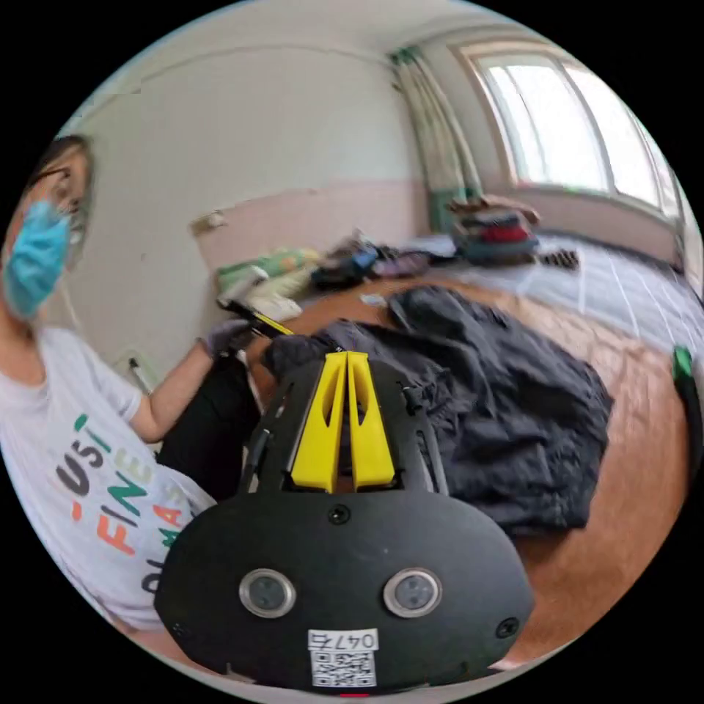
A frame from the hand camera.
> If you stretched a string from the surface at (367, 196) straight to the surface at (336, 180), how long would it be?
about 0.328 metres
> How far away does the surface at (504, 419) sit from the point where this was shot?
about 0.253 metres
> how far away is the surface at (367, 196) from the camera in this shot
about 1.553 metres
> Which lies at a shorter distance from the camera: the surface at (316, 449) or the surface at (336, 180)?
the surface at (316, 449)
